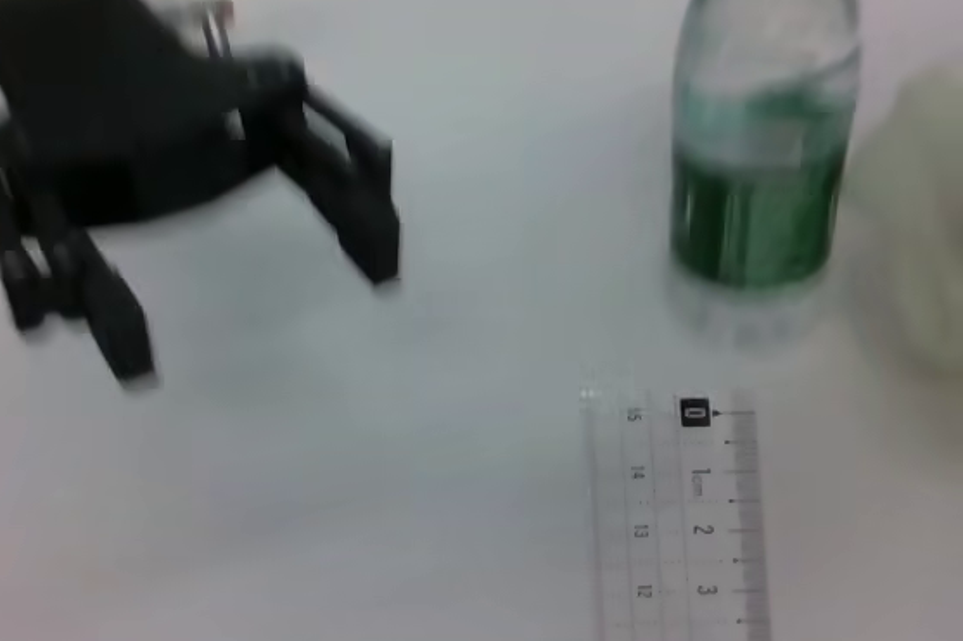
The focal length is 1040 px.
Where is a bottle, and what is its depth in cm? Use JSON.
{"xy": [759, 121], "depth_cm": 33.4}
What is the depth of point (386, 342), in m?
0.425
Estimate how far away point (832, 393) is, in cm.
37.7
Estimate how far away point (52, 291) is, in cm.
26.3
